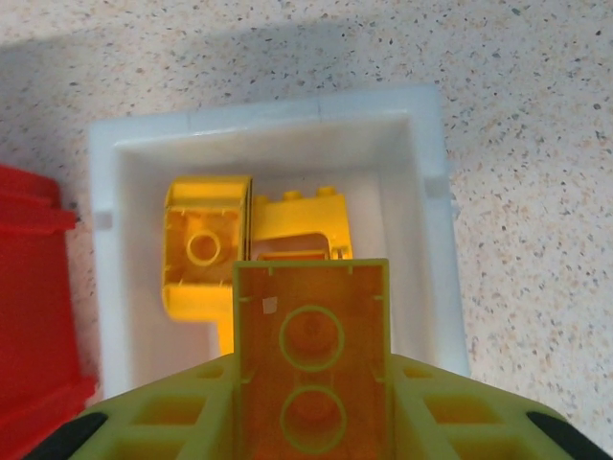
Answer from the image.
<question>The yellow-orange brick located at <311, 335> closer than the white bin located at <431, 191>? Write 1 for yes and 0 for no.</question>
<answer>1</answer>
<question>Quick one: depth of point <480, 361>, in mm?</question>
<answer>About 192 mm.</answer>
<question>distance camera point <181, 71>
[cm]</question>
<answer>About 21.0 cm.</answer>
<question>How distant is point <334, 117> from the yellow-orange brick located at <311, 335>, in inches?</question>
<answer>About 2.9 in.</answer>
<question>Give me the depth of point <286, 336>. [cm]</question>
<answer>About 8.1 cm.</answer>
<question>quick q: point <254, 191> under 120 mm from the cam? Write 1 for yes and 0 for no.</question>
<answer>0</answer>
